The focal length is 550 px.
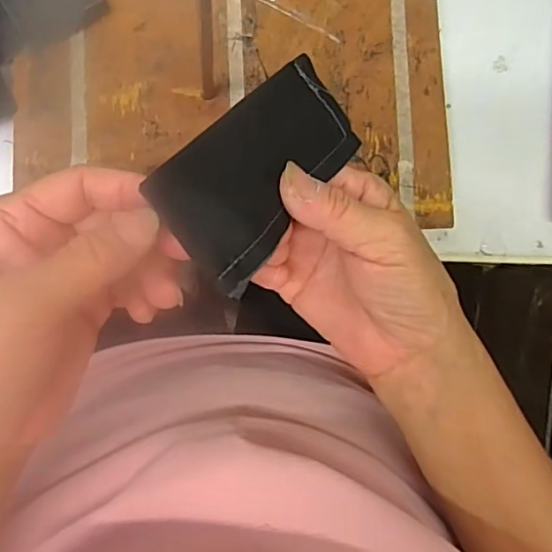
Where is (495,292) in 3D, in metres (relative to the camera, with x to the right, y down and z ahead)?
(0.295, 0.013, 0.796)

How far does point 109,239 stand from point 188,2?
0.677 ft

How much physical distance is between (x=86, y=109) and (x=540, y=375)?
597mm

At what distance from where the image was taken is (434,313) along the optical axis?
24.9cm

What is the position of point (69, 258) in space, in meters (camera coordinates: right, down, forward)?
(-0.070, -0.007, 0.184)

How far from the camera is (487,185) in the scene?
36.5 cm

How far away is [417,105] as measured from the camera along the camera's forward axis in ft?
1.130

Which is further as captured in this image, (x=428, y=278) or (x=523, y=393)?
(x=523, y=393)

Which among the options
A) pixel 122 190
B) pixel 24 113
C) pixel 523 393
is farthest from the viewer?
pixel 523 393

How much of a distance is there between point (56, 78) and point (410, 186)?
0.232 metres

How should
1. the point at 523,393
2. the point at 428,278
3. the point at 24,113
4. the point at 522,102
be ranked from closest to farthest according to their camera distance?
1. the point at 428,278
2. the point at 24,113
3. the point at 522,102
4. the point at 523,393

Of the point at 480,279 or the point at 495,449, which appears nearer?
the point at 495,449

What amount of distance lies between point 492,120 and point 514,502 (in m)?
0.219

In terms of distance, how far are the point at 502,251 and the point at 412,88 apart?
121mm

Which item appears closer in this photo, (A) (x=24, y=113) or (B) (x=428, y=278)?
(B) (x=428, y=278)

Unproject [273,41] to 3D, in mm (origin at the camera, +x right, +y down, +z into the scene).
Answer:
(-1, -150, 329)

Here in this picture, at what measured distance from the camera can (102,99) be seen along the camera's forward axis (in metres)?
0.319

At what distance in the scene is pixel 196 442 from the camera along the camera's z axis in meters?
0.284

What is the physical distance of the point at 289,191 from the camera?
226 mm

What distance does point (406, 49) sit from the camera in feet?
1.119

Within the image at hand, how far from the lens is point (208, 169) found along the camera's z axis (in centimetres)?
20.8

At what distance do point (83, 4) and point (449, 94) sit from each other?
24.4cm

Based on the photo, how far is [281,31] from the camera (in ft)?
1.080
